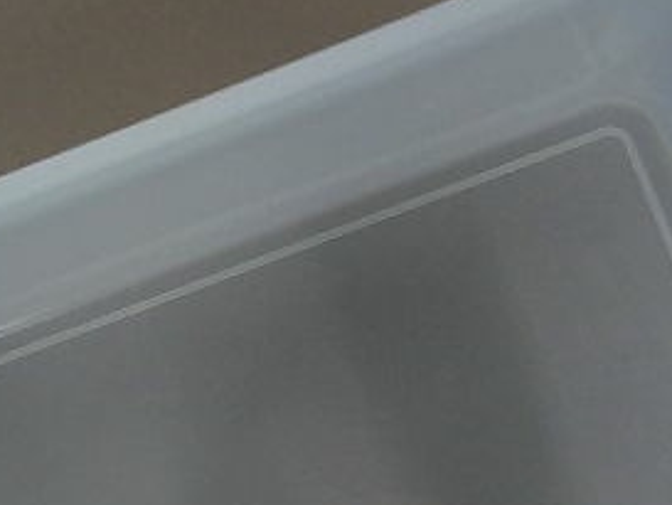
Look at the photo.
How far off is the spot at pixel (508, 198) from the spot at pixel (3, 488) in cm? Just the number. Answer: 13.9
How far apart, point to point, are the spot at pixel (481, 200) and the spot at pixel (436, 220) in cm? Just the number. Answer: 1.1
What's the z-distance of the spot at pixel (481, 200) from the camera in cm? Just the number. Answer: 27.1
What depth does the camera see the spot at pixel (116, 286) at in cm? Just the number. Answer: 27.6
